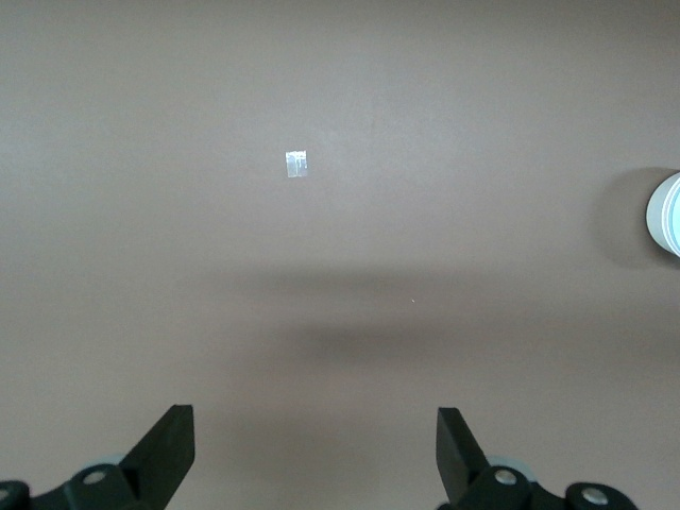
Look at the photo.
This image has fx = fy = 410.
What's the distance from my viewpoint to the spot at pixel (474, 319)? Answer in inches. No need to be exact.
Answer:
20 inches.
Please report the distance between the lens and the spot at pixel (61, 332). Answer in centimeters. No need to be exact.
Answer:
55 centimeters.
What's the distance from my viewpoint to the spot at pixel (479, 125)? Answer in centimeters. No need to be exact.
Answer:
48 centimeters.
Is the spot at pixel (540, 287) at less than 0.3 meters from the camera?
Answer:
No.
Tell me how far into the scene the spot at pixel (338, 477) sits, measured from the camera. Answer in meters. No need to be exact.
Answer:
0.57 meters.
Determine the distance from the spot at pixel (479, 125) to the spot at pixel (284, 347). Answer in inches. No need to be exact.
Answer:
14 inches.
